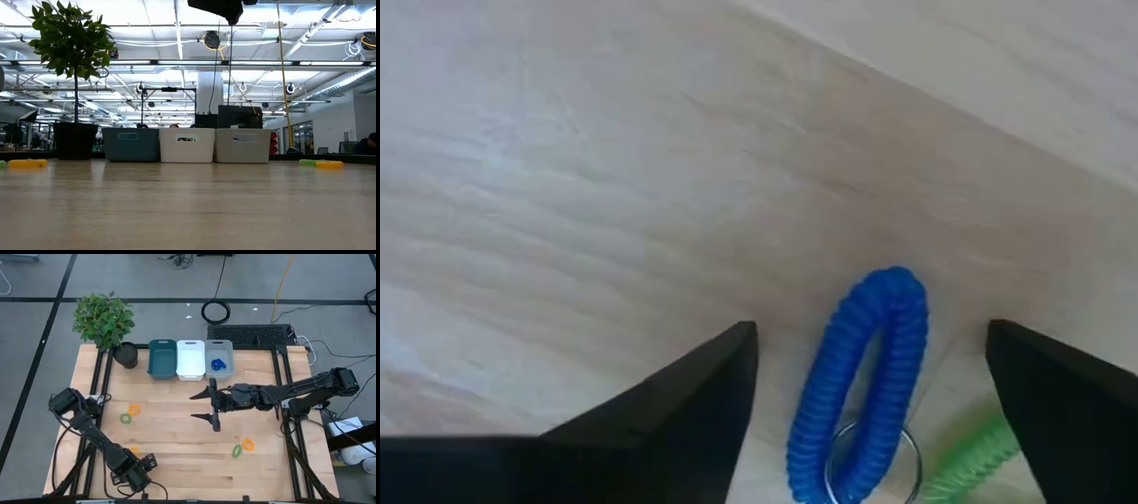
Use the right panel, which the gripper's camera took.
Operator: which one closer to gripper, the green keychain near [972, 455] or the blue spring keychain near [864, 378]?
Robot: the blue spring keychain
